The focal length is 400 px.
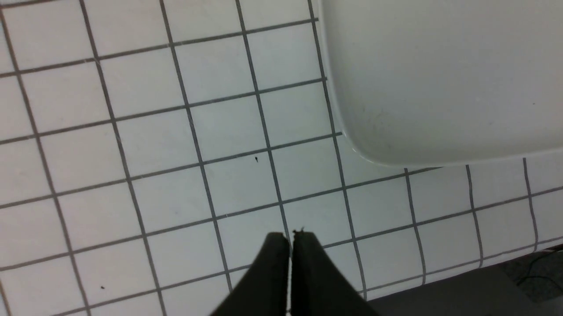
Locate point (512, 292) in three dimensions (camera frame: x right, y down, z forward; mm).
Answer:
(315, 178, 548)

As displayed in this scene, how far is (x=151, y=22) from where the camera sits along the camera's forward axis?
0.252 meters

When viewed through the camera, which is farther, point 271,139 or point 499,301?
point 499,301

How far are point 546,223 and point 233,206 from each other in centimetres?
24.1

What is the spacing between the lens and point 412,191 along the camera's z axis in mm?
290

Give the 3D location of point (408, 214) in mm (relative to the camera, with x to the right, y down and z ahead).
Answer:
(92, 38, 291)

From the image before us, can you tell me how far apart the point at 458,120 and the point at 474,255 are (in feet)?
0.349

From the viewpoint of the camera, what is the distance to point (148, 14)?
0.251 m

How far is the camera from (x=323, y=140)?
0.907 feet

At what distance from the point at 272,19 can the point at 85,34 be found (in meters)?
0.117

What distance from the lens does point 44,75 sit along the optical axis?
24.5 cm

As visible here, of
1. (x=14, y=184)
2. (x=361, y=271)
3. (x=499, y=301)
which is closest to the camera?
(x=14, y=184)

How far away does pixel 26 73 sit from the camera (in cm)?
24.3

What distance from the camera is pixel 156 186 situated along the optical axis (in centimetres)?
26.2

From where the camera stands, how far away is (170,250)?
0.877 feet

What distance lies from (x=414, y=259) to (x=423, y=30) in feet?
0.533

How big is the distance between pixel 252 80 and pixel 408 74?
0.343 feet

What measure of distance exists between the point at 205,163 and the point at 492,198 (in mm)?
214

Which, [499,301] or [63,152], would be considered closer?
[63,152]

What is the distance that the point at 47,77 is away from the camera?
9.65 inches

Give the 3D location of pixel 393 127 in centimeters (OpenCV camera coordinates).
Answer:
(7.4, -2.4, 26.8)

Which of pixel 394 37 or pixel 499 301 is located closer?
pixel 394 37

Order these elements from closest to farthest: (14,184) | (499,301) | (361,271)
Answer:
(14,184)
(361,271)
(499,301)
